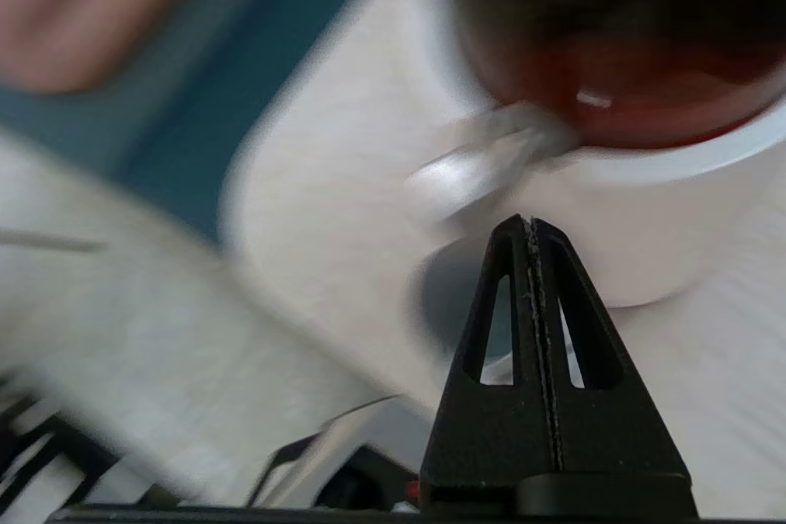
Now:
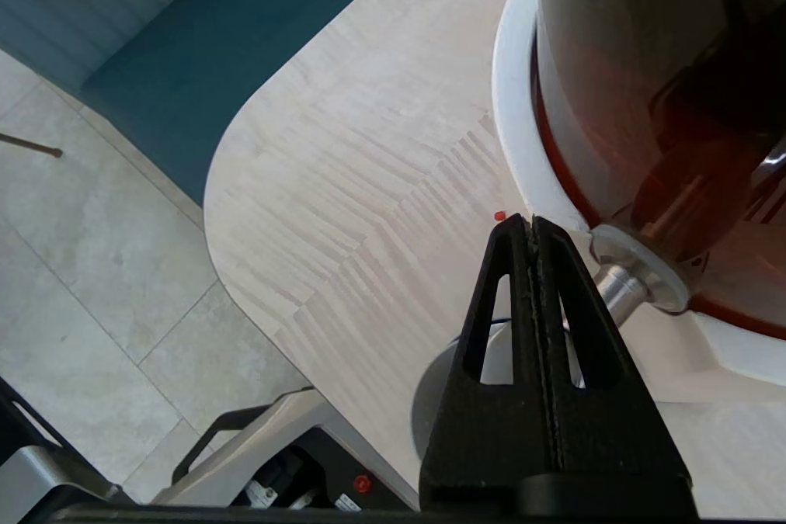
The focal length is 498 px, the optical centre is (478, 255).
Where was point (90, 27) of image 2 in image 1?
[114, 124]
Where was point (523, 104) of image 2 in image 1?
[433, 52]
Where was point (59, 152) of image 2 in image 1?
[100, 246]
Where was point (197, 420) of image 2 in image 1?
[256, 468]
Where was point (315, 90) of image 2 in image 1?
[308, 122]
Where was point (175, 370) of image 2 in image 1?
[229, 426]
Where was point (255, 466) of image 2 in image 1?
[314, 491]
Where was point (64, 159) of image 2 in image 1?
[104, 253]
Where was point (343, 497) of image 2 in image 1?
[396, 505]
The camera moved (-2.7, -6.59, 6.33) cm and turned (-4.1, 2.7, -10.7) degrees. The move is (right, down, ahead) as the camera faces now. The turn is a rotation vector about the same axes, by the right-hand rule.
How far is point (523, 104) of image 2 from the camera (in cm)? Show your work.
In image 1: (433, 52)
Lens distortion: small
With the camera's turn undone = (433, 52) rotated by (4.1, -2.7, 10.7) degrees = (451, 1)
Disparity in y = 1 - 104 = -103 px
Pixels from centre = 1 - 255 = -254 px
Depth = (focal length × move down - pixels from centre × move ahead) / disparity = (498 × (-6.59) - (-254) × 6.33) / (-103) = (-3281.82 - (-1607.82)) / (-103) = -1674 / (-103) = 16.3 cm
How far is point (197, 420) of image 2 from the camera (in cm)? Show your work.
In image 1: (256, 468)
Lens distortion: small
With the camera's turn undone = (256, 468) rotated by (4.1, -2.7, 10.7) degrees = (201, 385)
Disparity in y = 385 - 420 = -35 px
Pixels from centre = 385 - 255 = 130 px
Depth = (focal length × move down - pixels from centre × move ahead) / disparity = (498 × (-6.59) - 130 × 6.33) / (-35) = (-3281.82 - 822.9) / (-35) = -4104.72 / (-35) = 117.3 cm
